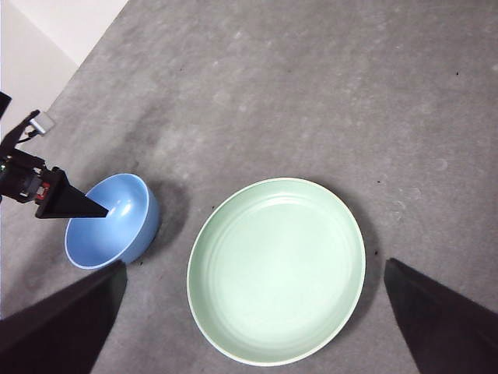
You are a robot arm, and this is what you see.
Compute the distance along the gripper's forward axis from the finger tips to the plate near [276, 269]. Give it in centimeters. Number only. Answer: 22
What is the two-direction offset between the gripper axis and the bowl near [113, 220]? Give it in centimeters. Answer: left by 20, down by 16
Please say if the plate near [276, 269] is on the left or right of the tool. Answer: right
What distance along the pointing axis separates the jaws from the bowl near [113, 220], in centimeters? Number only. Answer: 35
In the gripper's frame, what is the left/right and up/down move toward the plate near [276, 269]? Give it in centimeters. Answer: right by 2, down by 15
